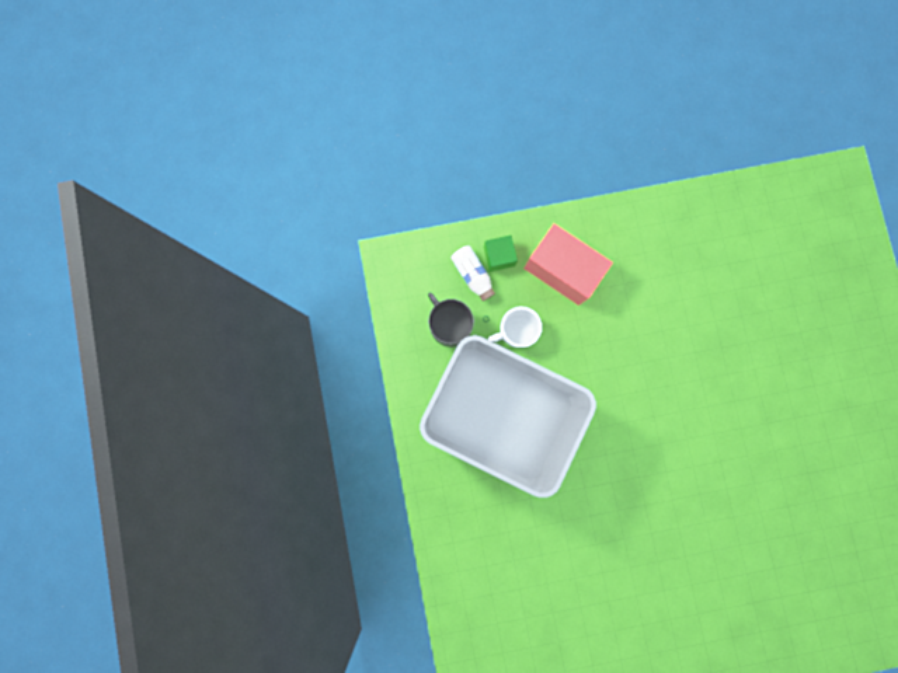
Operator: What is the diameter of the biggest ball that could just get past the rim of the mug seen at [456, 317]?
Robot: about 81mm
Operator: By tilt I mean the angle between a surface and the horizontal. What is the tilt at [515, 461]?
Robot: about 1 degree
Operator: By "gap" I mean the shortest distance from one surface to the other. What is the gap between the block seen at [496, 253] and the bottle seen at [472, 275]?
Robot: about 9mm
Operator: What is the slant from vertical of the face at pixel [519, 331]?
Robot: about 90 degrees
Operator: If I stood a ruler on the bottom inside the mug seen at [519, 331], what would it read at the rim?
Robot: about 59mm
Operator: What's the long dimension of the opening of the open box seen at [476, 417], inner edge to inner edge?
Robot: about 238mm
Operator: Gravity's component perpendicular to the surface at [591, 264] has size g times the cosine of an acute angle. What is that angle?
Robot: about 0 degrees
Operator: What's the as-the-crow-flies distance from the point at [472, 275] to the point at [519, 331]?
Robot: about 147mm
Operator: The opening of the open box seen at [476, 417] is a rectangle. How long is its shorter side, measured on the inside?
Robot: about 182mm
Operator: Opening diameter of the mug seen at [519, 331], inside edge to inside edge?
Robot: about 69mm
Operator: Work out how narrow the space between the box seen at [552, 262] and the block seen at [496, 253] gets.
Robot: about 17mm
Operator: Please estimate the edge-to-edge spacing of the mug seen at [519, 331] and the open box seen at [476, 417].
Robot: about 14mm
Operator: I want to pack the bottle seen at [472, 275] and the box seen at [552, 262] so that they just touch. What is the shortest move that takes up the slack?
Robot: about 73mm
